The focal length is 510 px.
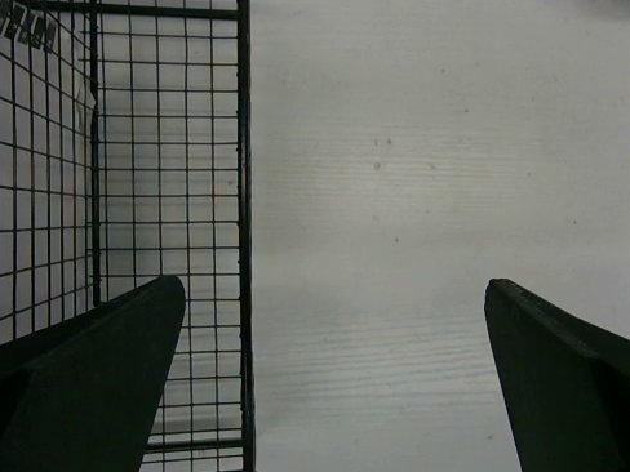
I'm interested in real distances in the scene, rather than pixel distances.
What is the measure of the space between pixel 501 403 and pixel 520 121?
6.92 inches

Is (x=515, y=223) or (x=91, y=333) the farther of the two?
(x=515, y=223)

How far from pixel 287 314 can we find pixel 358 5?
184 mm

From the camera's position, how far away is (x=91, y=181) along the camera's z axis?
0.28 m

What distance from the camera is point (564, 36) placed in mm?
304

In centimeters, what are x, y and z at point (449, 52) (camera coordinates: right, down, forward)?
(8.2, -11.1, 29.8)

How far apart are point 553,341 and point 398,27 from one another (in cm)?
24.5

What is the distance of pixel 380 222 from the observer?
0.30 m

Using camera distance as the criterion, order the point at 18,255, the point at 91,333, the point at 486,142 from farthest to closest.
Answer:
the point at 486,142
the point at 18,255
the point at 91,333

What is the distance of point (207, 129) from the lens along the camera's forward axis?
0.29 meters

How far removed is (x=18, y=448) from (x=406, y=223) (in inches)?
9.53

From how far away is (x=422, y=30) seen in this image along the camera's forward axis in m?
0.30

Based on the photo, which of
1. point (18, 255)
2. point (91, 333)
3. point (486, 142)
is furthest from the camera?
point (486, 142)

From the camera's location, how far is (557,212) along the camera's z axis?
0.31m

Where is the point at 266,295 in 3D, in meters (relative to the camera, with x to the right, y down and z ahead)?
(-0.027, 0.034, 0.292)

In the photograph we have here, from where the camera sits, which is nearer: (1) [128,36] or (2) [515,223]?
(1) [128,36]

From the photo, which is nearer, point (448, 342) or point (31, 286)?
point (31, 286)

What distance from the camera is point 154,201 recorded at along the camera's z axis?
0.934 feet

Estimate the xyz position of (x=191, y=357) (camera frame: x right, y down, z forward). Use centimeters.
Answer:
(-6.9, 6.8, 28.9)

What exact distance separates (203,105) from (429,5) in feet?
0.48

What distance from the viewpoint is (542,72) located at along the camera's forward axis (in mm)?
304

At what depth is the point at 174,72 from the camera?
283mm

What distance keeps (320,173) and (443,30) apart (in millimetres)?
115
